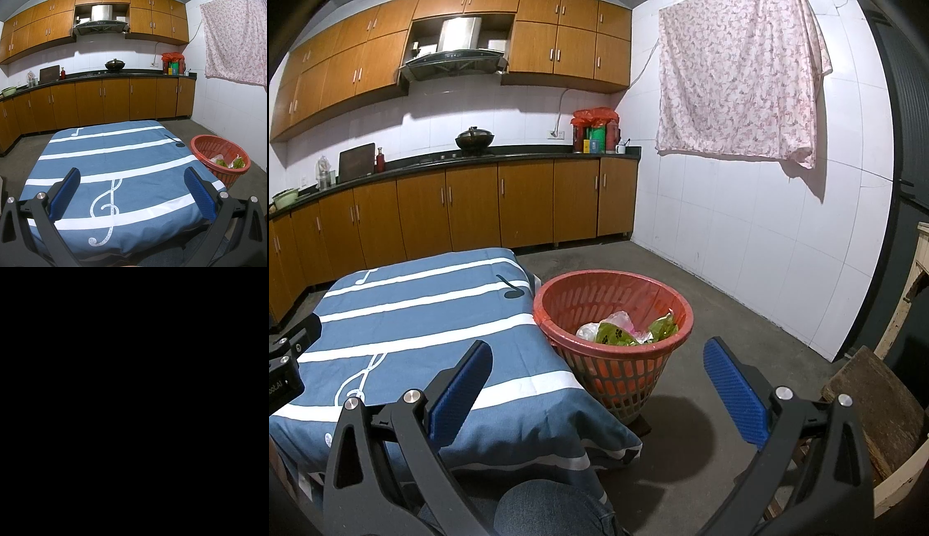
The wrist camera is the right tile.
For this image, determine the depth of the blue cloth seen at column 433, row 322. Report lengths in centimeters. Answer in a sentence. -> The blue cloth seen at column 433, row 322 sits 34.9 cm from the camera.
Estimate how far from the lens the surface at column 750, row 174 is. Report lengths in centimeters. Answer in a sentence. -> The camera sees the surface at column 750, row 174 at a depth of 115.8 cm.
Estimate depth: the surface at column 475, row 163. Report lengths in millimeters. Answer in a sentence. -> The depth of the surface at column 475, row 163 is 1473 mm.
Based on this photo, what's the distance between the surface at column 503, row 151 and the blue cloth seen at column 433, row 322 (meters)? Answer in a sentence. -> Taking depth into account, the surface at column 503, row 151 and the blue cloth seen at column 433, row 322 are 2.064 m apart.
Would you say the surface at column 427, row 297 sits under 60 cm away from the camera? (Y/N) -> Y
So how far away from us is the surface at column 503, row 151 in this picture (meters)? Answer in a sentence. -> The surface at column 503, row 151 has a depth from the camera of 1.978 m.
